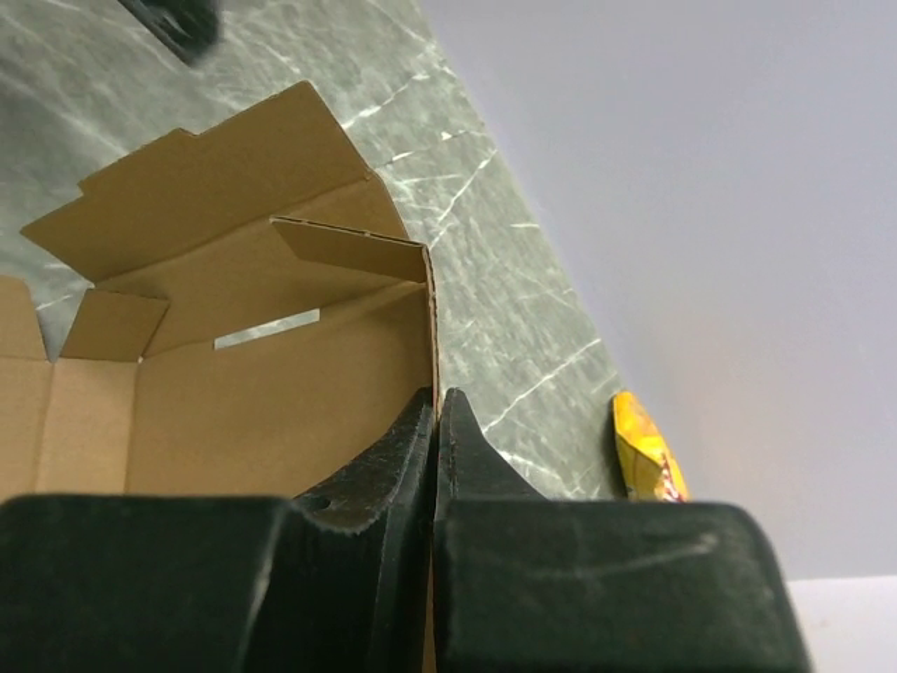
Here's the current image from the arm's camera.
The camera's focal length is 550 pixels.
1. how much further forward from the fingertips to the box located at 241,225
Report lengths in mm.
The along-axis distance from the fingertips to the box located at 241,225 works out to 47 mm.
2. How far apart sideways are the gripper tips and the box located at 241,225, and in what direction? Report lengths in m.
To line the gripper up with the box located at 241,225, it needs to move 0.060 m to the left.
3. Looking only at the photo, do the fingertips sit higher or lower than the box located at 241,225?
The fingertips are lower in the photo.
